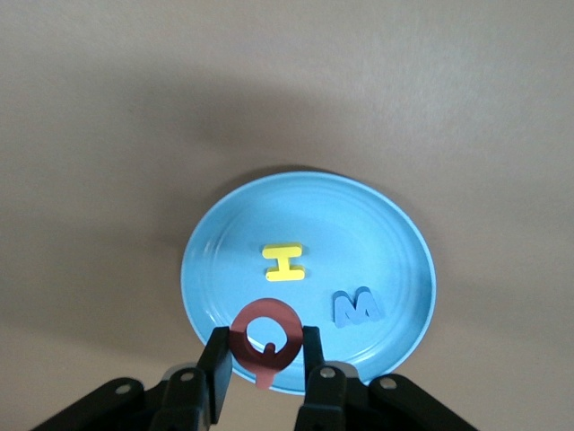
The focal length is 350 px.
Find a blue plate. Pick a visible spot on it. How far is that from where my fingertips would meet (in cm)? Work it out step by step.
Where the fingertips would meet: at (266, 343), depth ≈ 16.4 cm
Blue plate: at (360, 240), depth ≈ 27.0 cm
Ahead = object depth - fingertip depth = 27.0 - 16.4 = 10.6 cm
Right of the fingertips ≈ 6.6 cm
Down from the fingertips ≈ -4.2 cm
Straight-line distance = √(ahead² + right² + down²) = √(10.6² + 6.6² + (-4.2)²) = 13.2 cm
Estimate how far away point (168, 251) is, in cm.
29.5
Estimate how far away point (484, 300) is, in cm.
28.4
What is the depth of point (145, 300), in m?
0.313
